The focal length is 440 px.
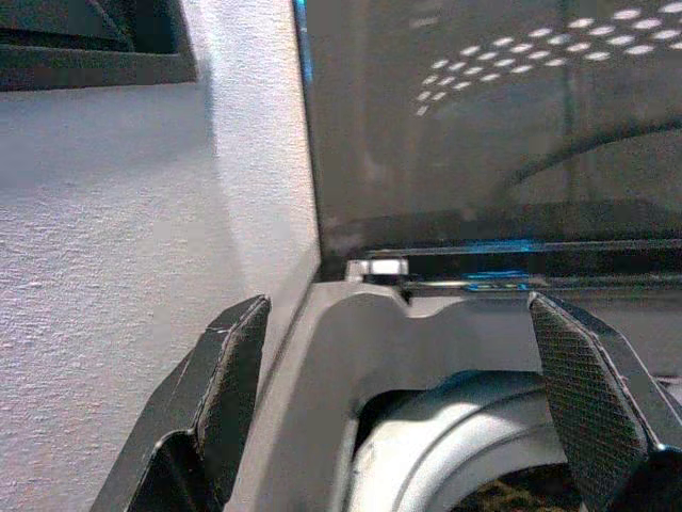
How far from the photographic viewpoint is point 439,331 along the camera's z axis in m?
0.32

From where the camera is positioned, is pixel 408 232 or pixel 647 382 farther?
pixel 408 232

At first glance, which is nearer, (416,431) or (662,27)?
(662,27)

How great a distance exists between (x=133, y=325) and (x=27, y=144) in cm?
15.8

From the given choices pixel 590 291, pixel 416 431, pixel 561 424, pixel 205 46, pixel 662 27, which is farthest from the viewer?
pixel 205 46

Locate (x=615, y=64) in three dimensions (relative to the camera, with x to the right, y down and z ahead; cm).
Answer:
(16.4, -11.3, 26.1)

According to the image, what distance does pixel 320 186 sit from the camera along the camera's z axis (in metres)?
0.32

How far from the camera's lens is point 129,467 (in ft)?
0.20

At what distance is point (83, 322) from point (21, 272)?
0.193 ft

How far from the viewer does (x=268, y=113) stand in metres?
0.48

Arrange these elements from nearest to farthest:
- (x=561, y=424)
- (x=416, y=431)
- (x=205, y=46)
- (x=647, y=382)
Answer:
(x=647, y=382), (x=561, y=424), (x=416, y=431), (x=205, y=46)

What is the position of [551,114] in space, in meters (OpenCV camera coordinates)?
(0.134, -0.089, 0.278)

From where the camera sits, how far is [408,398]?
374mm

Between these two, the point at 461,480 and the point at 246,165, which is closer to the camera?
the point at 461,480

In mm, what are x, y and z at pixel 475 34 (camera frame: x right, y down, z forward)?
(81, -133, 265)

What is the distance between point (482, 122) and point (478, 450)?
0.28 metres

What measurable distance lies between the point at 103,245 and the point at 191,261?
124 mm

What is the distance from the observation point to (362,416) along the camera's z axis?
339 millimetres

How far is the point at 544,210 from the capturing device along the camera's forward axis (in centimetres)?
30.5

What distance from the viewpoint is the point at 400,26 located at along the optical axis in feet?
0.88

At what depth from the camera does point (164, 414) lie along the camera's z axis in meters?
0.07

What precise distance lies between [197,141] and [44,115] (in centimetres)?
19.6

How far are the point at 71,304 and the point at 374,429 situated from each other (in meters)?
0.25
